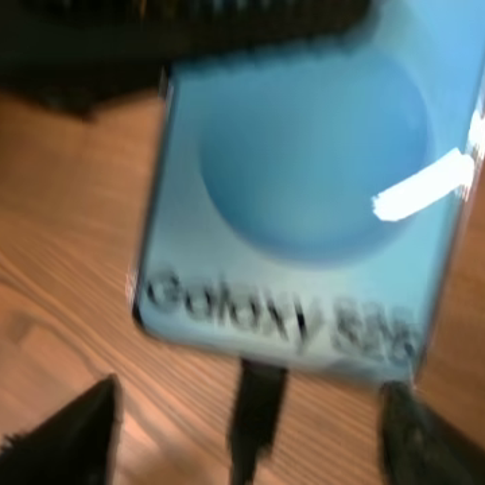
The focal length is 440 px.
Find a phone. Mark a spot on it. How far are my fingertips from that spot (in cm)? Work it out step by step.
Where the fingertips would meet: pixel (249, 401), depth ≈ 9.5 cm
Phone: pixel (325, 142), depth ≈ 10.1 cm
Ahead = object depth − fingertip depth = 10.1 − 9.5 = 0.6 cm
Right of the fingertips ≈ 1.8 cm
Down from the fingertips ≈ -5.8 cm
Straight-line distance = √(ahead² + right² + down²) = √(0.6² + 1.8² + (-5.8)²) = 6.1 cm
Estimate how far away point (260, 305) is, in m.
0.10
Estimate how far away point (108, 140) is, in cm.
62.1
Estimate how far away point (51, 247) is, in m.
0.60
